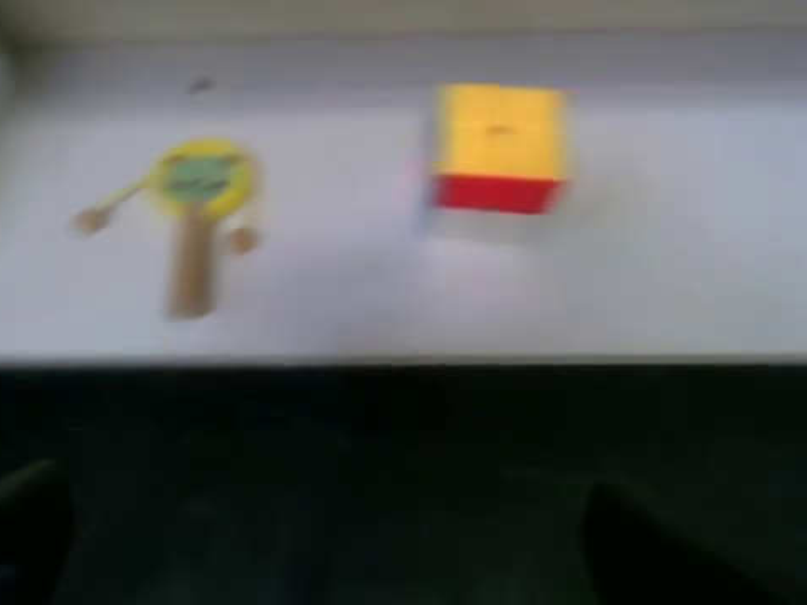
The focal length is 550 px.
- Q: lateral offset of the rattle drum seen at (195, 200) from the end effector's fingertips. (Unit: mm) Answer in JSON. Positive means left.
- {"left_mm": 78}
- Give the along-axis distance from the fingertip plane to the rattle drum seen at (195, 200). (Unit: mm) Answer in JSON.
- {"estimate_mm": 209}
